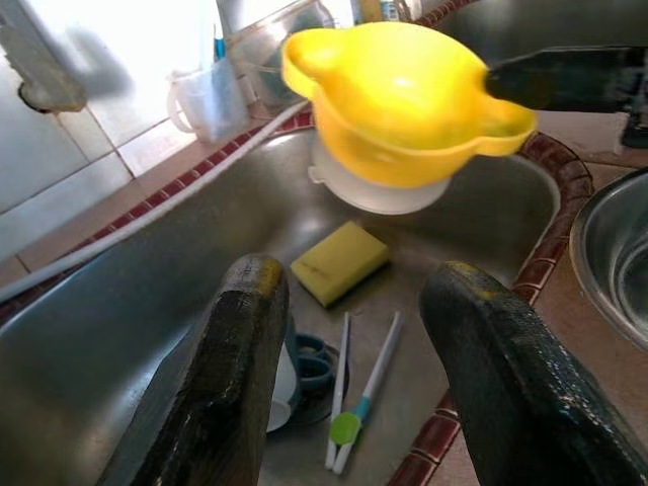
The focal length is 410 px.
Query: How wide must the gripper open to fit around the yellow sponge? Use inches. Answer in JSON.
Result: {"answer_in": 3.8}
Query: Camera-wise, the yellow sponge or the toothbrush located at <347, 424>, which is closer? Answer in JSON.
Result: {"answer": "toothbrush"}
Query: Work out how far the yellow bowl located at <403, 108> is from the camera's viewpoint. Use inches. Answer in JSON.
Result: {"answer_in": 10.1}
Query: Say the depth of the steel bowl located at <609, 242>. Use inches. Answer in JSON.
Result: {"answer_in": 7.3}
